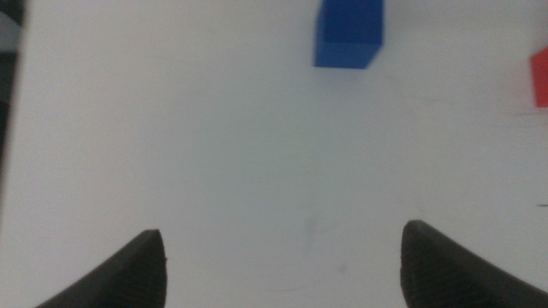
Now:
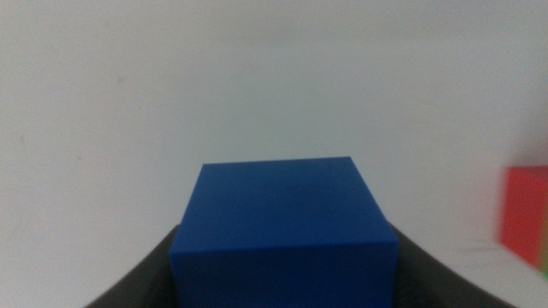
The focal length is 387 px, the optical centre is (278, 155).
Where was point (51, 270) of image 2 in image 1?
[216, 127]
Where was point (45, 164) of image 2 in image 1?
[224, 50]
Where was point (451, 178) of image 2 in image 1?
[501, 64]
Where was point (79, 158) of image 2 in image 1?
[248, 46]
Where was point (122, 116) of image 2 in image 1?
[281, 20]
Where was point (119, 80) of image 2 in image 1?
out of view
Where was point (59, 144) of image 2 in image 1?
[236, 37]
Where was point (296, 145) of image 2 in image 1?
[396, 42]
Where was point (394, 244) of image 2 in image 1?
on the gripper
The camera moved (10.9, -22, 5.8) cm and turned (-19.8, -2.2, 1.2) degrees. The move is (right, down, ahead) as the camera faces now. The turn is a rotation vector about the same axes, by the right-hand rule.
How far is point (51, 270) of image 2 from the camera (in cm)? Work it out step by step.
Same point in image 1: (216, 127)
Lens distortion: small
Corrected for the turn = (216, 127) rotated by (19.8, 2.2, -1.2) degrees = (224, -15)
Parallax in y = -15 - 270 = -285 px
Pixels from centre = -15 - 155 = -170 px
Depth = (focal length * move down - pixels from centre * move ahead) / parallax = (387 * (-22) - (-170) * 5.8) / (-285) = (-8514 - (-986)) / (-285) = -7528 / (-285) = 26.4 cm
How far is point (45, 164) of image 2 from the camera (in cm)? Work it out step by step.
Same point in image 1: (224, 50)
Lens distortion: small
Corrected for the turn = (224, 50) rotated by (19.8, 2.2, -1.2) degrees = (227, -113)
Parallax in y = -113 - 164 = -277 px
Pixels from centre = -113 - 155 = -268 px
Depth = (focal length * move down - pixels from centre * move ahead) / parallax = (387 * (-22) - (-268) * 5.8) / (-277) = (-8514 - (-1554.4)) / (-277) = -6959.6 / (-277) = 25.1 cm
